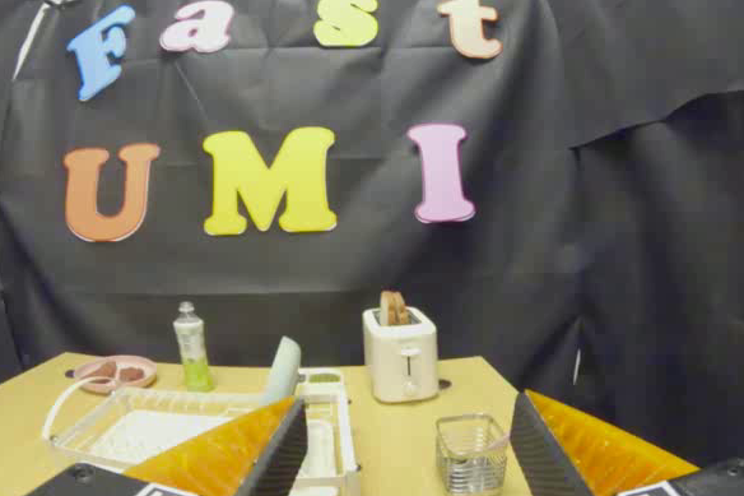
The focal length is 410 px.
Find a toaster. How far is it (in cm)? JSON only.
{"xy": [401, 352], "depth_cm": 71.8}
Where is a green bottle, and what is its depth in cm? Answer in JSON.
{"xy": [193, 350], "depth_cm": 73.1}
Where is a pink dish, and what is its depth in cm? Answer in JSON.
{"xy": [116, 372], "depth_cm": 71.9}
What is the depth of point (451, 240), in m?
1.112
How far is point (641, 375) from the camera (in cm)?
84.2
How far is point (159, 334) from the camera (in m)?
0.938
